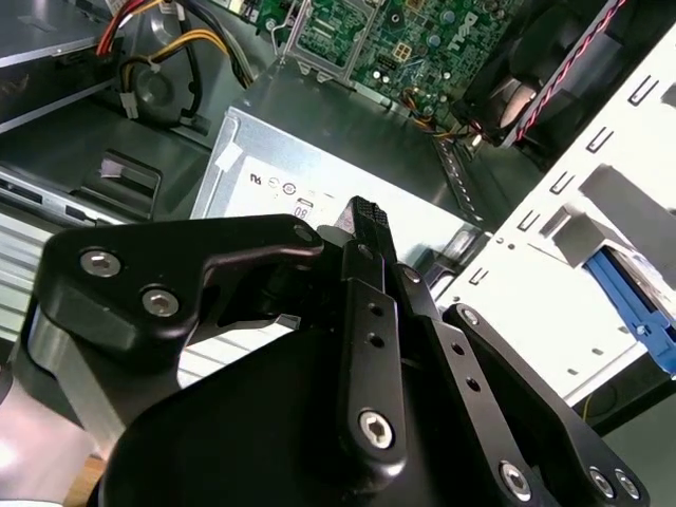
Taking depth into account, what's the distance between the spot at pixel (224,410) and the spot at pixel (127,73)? Just about 12.7 inches.
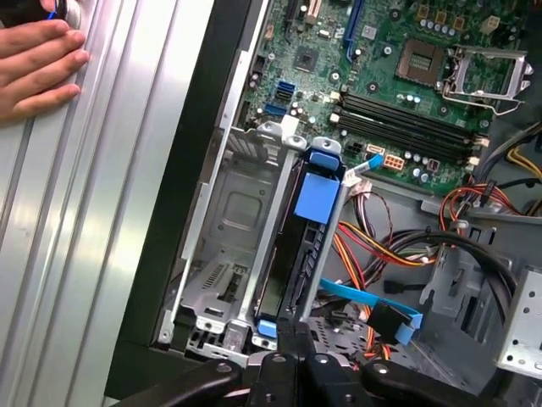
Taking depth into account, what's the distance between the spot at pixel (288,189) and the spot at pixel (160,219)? Just about 3.0 inches.
